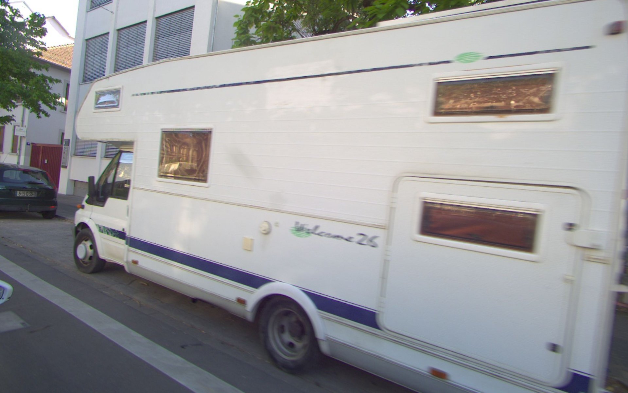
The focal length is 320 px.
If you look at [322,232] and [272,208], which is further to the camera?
[272,208]

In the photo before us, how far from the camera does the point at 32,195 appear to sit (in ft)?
28.8

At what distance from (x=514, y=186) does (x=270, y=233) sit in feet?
6.21

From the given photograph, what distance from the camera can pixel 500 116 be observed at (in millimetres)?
2006

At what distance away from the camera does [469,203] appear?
2052 mm

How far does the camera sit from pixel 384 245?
235 centimetres

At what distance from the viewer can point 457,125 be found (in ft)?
7.07

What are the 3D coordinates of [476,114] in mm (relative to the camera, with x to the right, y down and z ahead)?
(1039, -568, 2088)

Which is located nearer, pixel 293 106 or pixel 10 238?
pixel 293 106

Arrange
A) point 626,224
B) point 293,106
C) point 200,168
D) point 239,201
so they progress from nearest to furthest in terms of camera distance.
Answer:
point 626,224 → point 293,106 → point 239,201 → point 200,168

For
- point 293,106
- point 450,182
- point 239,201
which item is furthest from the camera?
point 239,201

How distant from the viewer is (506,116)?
6.53 feet

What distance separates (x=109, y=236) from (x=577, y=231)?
204 inches

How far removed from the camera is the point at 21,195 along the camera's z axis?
8.33 meters

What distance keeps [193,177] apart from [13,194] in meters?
7.87

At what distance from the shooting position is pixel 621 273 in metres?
1.71

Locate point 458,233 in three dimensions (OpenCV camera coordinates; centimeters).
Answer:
(95, 18, 215)

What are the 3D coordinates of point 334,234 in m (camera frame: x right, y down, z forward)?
(0.16, 0.23, 2.60)

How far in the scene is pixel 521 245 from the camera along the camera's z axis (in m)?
1.98

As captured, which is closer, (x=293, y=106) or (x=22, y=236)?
(x=293, y=106)

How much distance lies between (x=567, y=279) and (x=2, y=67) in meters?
17.3

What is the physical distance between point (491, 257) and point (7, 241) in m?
8.70

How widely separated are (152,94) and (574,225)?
4188mm
